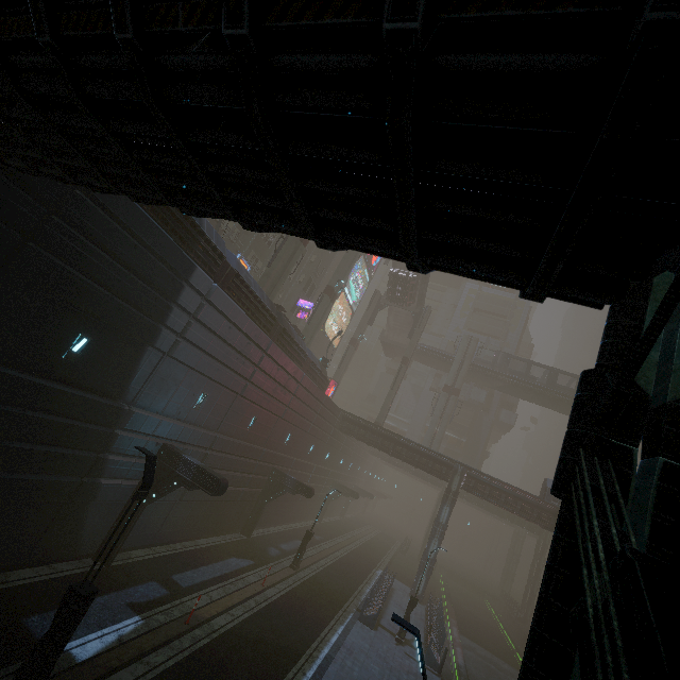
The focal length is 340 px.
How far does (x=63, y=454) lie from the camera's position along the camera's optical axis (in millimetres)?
11297

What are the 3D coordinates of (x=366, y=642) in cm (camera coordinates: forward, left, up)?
(1797, -138, -1598)

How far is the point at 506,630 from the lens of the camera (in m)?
36.3

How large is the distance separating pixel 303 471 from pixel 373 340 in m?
47.5

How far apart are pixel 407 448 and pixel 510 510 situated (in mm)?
10176

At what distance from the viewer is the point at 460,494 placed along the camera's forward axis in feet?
160

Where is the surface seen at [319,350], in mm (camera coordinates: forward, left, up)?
(50781, 3094, -1508)

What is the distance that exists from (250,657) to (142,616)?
4194 millimetres

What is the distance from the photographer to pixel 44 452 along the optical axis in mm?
10742

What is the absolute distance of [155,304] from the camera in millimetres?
12562

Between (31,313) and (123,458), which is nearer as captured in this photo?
(31,313)

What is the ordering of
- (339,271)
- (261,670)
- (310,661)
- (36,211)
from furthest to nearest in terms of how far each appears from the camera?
(339,271)
(310,661)
(261,670)
(36,211)

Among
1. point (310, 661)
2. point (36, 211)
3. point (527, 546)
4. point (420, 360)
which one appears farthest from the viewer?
point (527, 546)

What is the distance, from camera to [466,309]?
6544 centimetres

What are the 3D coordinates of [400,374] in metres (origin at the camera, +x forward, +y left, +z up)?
(42.66, -7.53, -4.33)

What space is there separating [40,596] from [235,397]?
10.3 metres

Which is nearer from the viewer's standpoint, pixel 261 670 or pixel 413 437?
pixel 261 670

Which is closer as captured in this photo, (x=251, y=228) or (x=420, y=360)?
(x=251, y=228)

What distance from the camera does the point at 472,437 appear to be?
5566 centimetres

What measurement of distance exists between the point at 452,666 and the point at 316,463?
1846cm

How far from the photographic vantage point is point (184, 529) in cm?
1878

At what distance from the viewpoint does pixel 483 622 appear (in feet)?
124

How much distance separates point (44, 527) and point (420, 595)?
28663 millimetres
